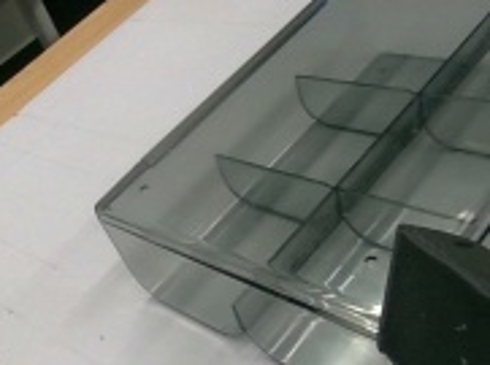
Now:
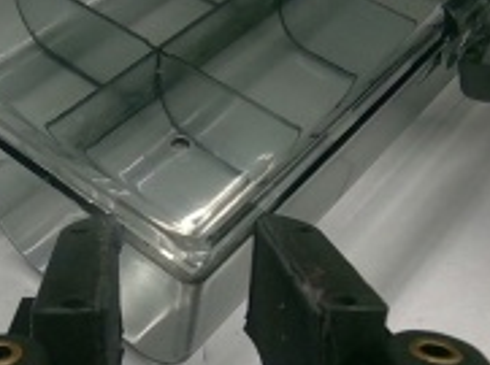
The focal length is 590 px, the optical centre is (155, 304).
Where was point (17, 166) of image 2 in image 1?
[262, 292]
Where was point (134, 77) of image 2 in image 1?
[323, 210]
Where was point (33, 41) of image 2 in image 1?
[240, 201]
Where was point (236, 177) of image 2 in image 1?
hidden
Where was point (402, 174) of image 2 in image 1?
out of view
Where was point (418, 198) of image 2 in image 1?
out of view
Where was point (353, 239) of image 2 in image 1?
out of view
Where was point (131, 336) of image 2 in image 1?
out of view
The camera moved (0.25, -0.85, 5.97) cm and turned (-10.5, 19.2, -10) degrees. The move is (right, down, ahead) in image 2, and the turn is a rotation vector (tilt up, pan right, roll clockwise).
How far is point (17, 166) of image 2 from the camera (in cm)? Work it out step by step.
In image 1: (262, 292)
Lens distortion: small
With the camera's turn undone = (262, 292) rotated by (10.5, -19.2, 10) degrees = (73, 184)
Shift in x = 73 - 17 = 56 px
Pixels from centre = 73 - 155 = -82 px
Depth = (focal length · move right - pixels from centre · move ahead) / shift = (590 · 0.25 - (-82) · 5.97) / 56 = (147.5 - (-489.54)) / 56 = 637.04 / 56 = 11.4 cm
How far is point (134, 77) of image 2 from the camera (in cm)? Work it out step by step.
In image 1: (323, 210)
Lens distortion: small
With the camera's turn undone = (323, 210) rotated by (10.5, -19.2, 10) degrees = (147, 115)
Shift in y = 115 - 77 = 38 px
Pixels from centre = 115 - 304 = -189 px
Depth = (focal length · move down - pixels from centre · move ahead) / shift = (590 · (-0.85) - (-189) · 5.97) / 38 = (-501.5 - (-1128.33)) / 38 = 626.83 / 38 = 16.5 cm
